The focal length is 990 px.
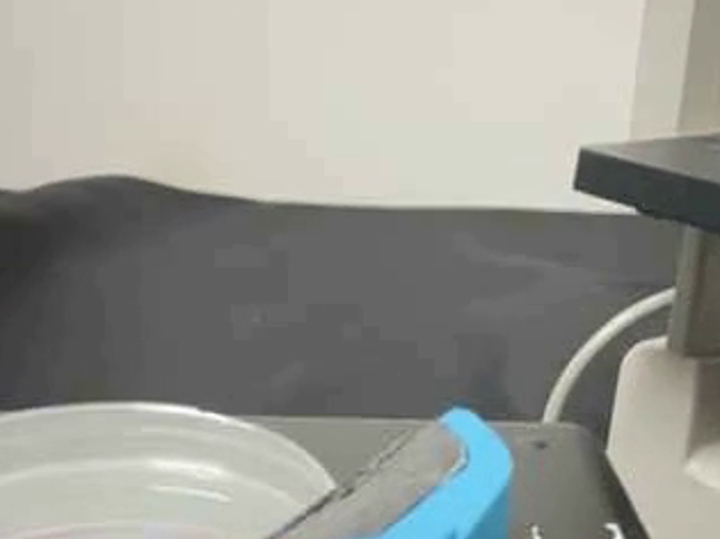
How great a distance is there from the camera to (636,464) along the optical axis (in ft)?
1.075

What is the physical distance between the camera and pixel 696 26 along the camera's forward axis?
32.7 cm

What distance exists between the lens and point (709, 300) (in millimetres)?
305

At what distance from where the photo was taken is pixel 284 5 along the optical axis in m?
0.992

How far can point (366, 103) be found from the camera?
3.295 feet

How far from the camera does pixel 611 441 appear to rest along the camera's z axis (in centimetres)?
33.8

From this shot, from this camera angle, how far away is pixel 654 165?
25.3 centimetres

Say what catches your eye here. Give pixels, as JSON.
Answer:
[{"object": "dish", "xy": [44, 524]}]

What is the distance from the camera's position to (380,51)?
985mm

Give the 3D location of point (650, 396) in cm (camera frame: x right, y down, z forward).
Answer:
(9.5, 4.2, 31.9)

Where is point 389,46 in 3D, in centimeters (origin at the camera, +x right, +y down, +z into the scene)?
(3.0, -21.5, 98.2)
